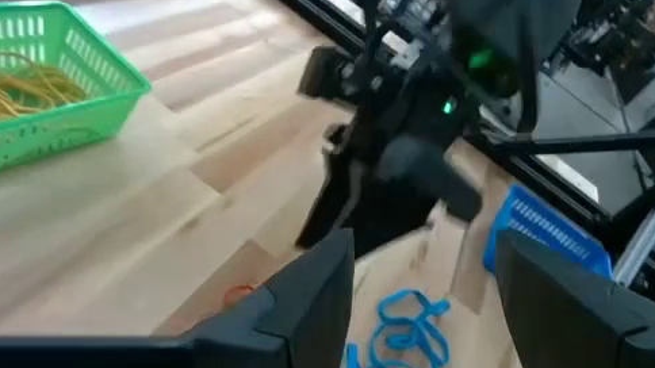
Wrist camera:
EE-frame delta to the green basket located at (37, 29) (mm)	left 295, then up 46, then forward 270
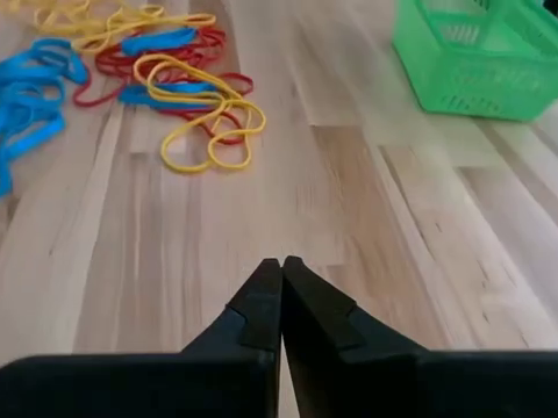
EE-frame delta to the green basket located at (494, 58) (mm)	right 155, then up 63, then forward 175
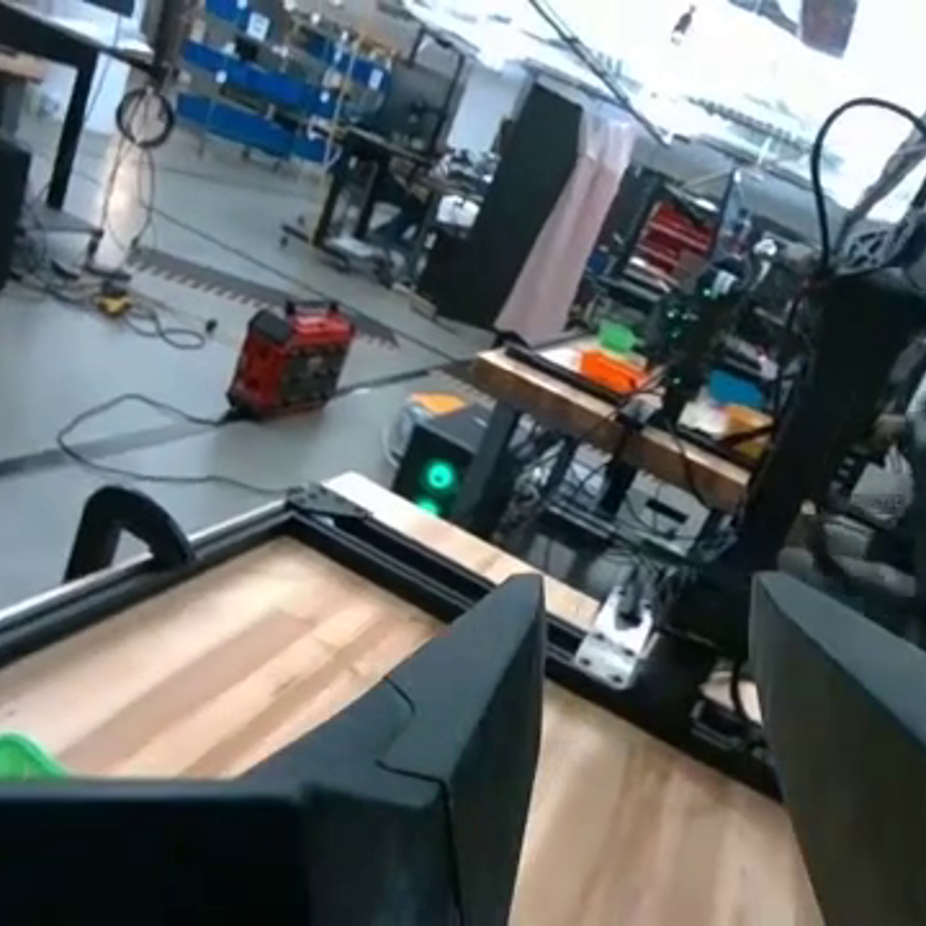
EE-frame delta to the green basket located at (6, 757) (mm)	left 268, then down 191, then forward 205
